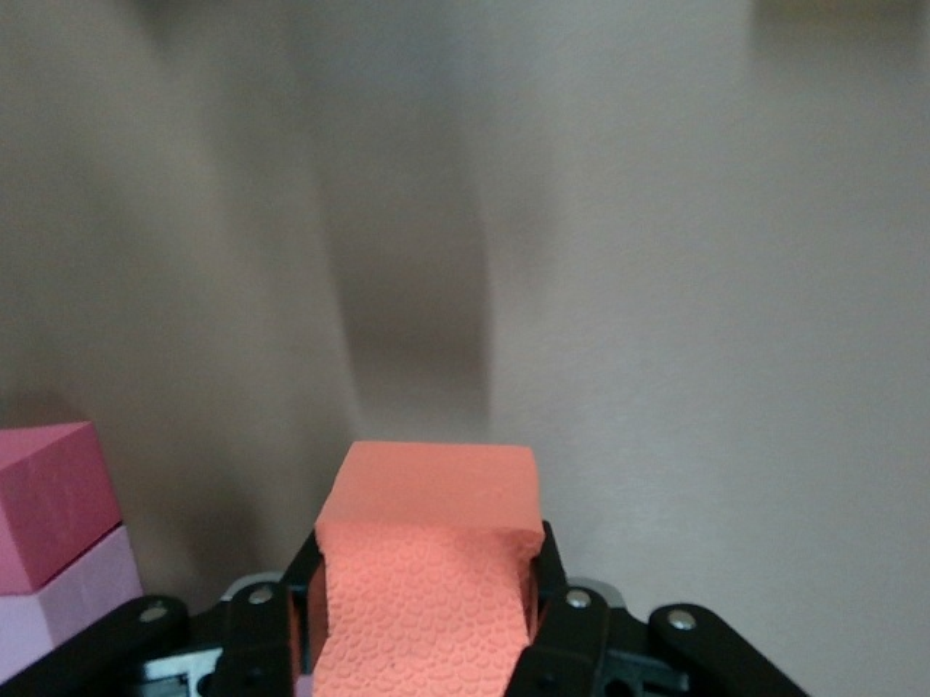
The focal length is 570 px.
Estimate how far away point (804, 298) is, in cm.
24.5
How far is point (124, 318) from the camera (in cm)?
27.9
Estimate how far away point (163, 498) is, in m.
0.304
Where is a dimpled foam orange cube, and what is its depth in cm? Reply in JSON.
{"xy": [423, 583], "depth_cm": 13.4}
